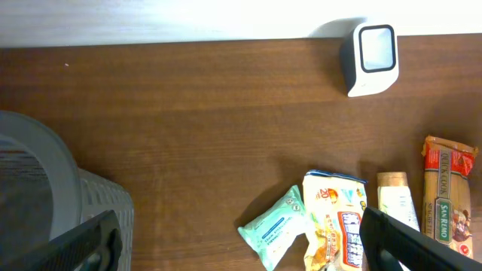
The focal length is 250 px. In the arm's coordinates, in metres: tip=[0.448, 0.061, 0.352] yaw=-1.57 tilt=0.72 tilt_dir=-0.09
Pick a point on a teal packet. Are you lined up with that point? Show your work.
Teal packet: pixel (269, 232)
Where the gripper would land if lowered vertically: (225, 205)
Error right in the image: about 0.076 m
Error up in the image: about -0.044 m
Image right, in the arm's axes = (cos(yaw), sin(yaw)) = (cos(-1.57), sin(-1.57)) = (0.001, -1.000)
Image up, in the arm's axes = (-sin(yaw), cos(yaw)) = (1.000, 0.001)
Move = error right * image right + error up * image up = 0.076 * (0.001, -1.000) + (-0.044) * (1.000, 0.001) = (-0.044, -0.076) m
New position = tip + move = (0.448, 0.061) + (-0.044, -0.076) = (0.404, -0.015) m
Length of the move = sqrt((-0.044)^2 + (-0.076)^2) = 0.088 m
Lined up (within 0.02 m)? 0.088 >= 0.02, so no
